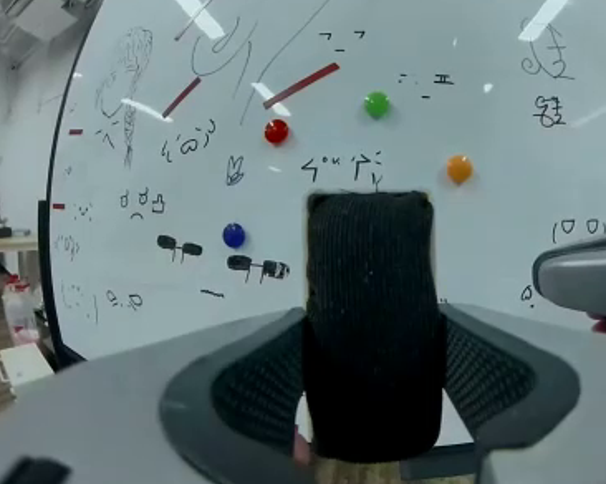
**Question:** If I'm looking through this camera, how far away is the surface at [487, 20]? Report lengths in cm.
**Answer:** about 18.7 centimetres

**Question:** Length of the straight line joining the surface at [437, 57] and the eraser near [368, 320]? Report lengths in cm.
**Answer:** about 31.5 centimetres

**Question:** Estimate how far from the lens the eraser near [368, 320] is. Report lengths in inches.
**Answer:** about 3.3 inches

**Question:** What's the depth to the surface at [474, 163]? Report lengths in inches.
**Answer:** about 8.9 inches

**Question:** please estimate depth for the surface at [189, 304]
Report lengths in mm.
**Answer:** about 358 millimetres

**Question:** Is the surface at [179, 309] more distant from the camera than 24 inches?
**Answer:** no

